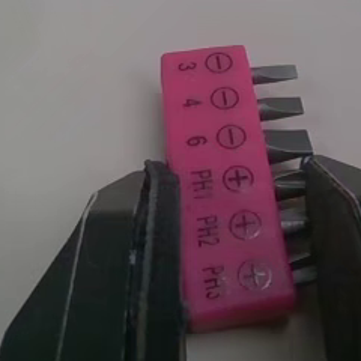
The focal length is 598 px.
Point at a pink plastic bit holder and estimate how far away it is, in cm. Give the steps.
Pixel: (225, 184)
Edge pixels: (193, 49), (245, 323)
Size in the image = √((245 - 193)² + (323 - 49)²) = 279 px
Actual size ≈ 4.7 cm
Distance from the camera = focal length · actual size / size in the image = 598 · 4.7 / 279 = 10.1 cm
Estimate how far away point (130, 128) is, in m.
0.110
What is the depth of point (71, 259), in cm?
6.9
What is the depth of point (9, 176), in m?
0.103
